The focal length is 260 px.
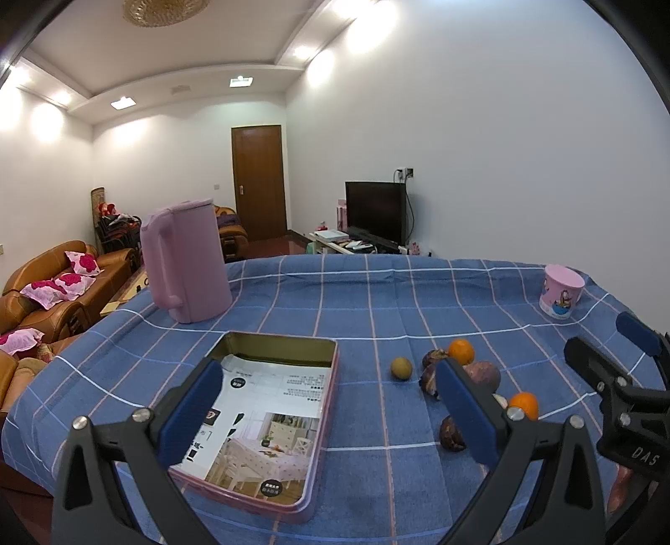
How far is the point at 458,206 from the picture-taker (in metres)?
1.335

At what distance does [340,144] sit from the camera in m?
2.429

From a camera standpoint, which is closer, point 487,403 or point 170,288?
point 487,403

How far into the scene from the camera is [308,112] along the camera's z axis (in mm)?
2922

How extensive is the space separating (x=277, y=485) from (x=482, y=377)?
0.735 ft

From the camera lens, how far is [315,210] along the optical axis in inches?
133.85

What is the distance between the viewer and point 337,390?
0.273 meters

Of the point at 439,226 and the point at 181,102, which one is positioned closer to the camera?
the point at 439,226

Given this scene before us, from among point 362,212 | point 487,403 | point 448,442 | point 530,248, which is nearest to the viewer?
point 487,403

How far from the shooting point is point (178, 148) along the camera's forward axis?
323.2 centimetres

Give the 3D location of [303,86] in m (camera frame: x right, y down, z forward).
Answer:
(-0.355, -2.900, 2.883)

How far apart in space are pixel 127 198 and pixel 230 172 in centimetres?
188.4

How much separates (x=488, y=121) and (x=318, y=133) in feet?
7.730

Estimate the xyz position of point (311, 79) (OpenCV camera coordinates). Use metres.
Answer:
(-0.216, -2.799, 2.616)

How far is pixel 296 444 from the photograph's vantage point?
8.24 inches

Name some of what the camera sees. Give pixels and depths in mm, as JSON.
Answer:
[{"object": "pink kettle", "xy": [184, 260], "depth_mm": 388}, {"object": "green-brown fruit", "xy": [401, 368], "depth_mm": 281}, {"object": "open metal tin", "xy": [268, 424], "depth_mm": 232}]

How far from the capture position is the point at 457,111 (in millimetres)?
1097

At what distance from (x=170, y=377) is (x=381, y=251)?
1701 mm
